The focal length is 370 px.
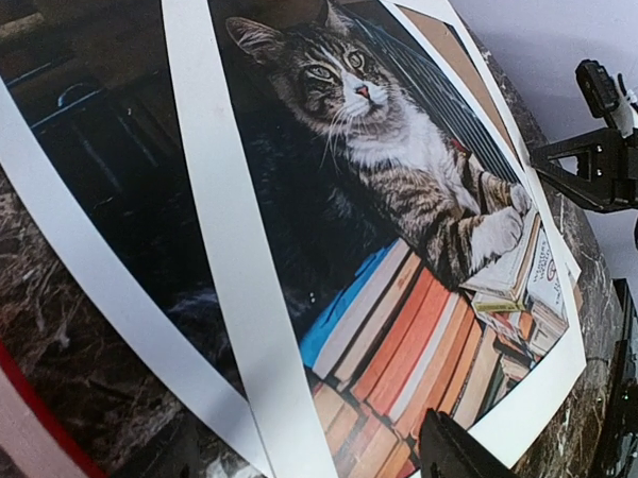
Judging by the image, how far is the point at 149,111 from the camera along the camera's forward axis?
13.2 cm

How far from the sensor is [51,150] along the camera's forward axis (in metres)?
0.108

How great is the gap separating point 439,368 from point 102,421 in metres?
0.155

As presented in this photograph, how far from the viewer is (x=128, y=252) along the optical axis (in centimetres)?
11.5

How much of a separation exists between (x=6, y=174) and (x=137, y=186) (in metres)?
0.053

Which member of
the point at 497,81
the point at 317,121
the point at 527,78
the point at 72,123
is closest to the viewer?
the point at 72,123

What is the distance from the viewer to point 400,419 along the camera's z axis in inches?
6.03

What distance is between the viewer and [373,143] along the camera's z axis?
0.632ft

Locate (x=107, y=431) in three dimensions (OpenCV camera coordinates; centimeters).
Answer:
(-6.9, 6.4, 9.4)

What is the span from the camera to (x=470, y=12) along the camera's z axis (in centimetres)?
39.6

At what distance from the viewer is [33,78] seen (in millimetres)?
108

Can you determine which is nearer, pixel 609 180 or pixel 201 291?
pixel 201 291

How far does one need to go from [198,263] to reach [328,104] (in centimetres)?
10.9

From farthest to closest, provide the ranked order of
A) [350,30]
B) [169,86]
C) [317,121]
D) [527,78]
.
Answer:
[527,78], [350,30], [317,121], [169,86]

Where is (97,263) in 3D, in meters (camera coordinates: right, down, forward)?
(-0.075, 0.008, 0.108)

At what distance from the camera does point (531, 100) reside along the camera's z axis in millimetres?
418

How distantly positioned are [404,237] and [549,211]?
8.33 inches

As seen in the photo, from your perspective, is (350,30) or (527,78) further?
(527,78)

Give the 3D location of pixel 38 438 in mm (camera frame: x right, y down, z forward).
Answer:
(-91, 66, 82)

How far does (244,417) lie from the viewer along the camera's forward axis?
0.119 m

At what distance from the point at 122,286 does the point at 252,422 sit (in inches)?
2.64

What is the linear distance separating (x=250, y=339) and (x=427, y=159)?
0.153m

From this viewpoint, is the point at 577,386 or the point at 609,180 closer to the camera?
the point at 609,180
